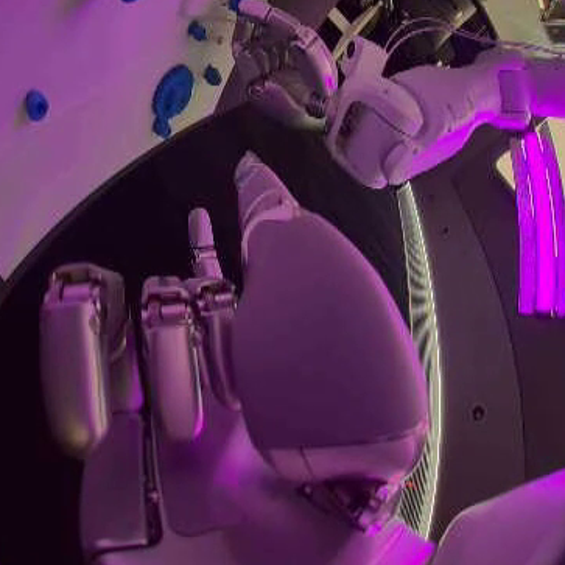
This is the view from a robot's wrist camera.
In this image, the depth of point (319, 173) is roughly 127.9 centimeters.
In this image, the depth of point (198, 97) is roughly 25.9 centimeters.
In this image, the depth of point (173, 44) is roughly 13.7 centimeters.
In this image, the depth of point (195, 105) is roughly 26.8 centimeters.
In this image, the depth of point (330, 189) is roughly 131.5 centimeters.
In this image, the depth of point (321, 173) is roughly 129.2 centimeters.
